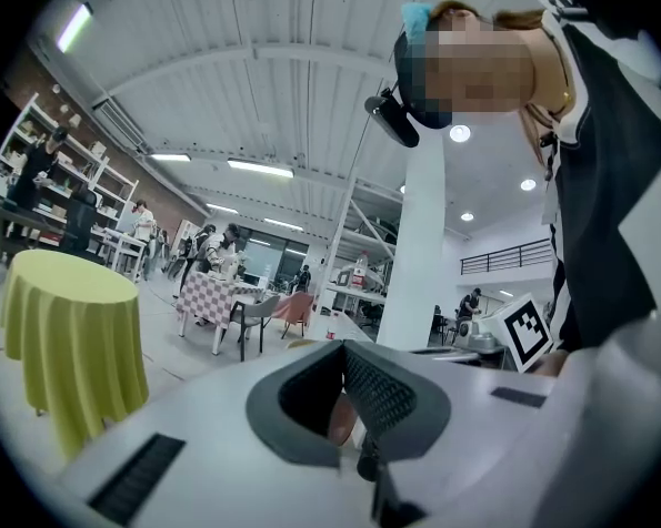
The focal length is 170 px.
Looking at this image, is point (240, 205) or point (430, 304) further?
point (240, 205)

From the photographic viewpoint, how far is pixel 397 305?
3.320 ft

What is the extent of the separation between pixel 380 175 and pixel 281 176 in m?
1.949

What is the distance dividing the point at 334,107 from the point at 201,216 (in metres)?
5.624

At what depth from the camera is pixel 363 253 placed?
1.306 metres

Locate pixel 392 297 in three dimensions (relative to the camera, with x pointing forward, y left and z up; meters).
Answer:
(1.067, -0.411, -0.227)

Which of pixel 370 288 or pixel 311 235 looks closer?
pixel 370 288

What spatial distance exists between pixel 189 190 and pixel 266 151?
371.7cm

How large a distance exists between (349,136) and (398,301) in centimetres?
211.5

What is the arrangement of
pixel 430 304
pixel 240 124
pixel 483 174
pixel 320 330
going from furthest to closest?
1. pixel 483 174
2. pixel 240 124
3. pixel 320 330
4. pixel 430 304

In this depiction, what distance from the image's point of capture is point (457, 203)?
539.2 cm

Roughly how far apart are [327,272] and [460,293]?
7.995 meters

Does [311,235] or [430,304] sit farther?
[311,235]

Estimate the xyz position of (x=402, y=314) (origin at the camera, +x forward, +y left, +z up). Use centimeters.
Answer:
(97.3, -44.5, -31.7)

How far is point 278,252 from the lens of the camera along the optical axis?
543.3 cm

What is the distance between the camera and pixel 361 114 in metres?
1.527

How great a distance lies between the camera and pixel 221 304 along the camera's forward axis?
1532 mm

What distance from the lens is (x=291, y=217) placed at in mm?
4672

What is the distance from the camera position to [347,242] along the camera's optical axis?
150.1 cm

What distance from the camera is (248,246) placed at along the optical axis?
17.768 ft

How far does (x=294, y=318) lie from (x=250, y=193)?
3.457 metres

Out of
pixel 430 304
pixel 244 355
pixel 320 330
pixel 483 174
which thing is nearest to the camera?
pixel 430 304

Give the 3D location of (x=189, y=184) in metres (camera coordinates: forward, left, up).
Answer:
(4.100, 4.400, 2.428)
